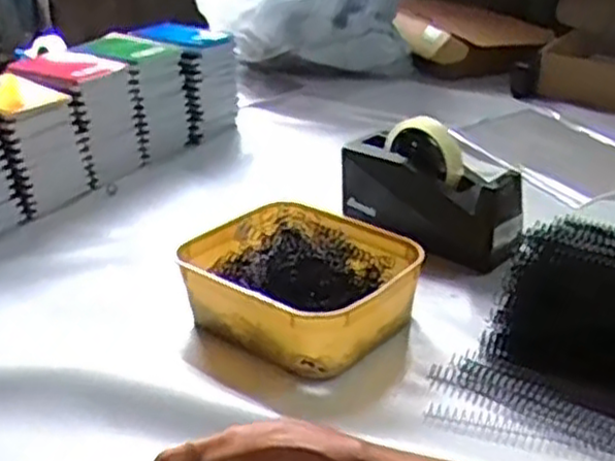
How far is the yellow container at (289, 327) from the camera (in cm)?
68.0
